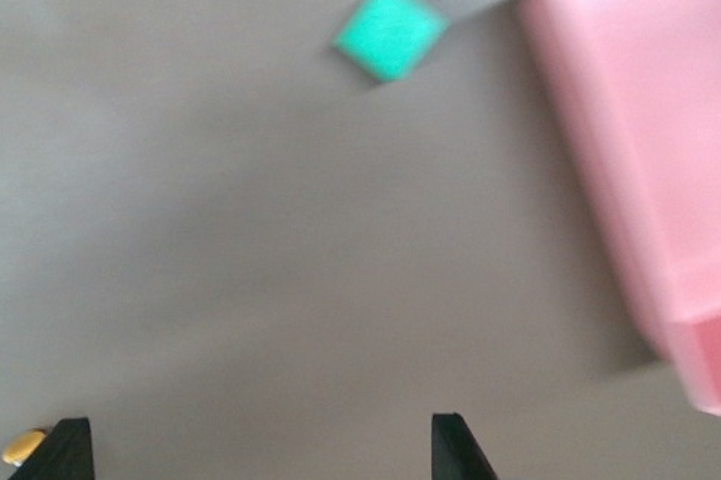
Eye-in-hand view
Horizontally, the green cube is offset from the gripper to the right.
In the wrist camera frame, the gripper points at the pink tray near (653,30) by going up.
The pink tray is at a depth of 16.3 inches.
For the fingertips to be even with the green cube, the arm must advance 9.5 inches.
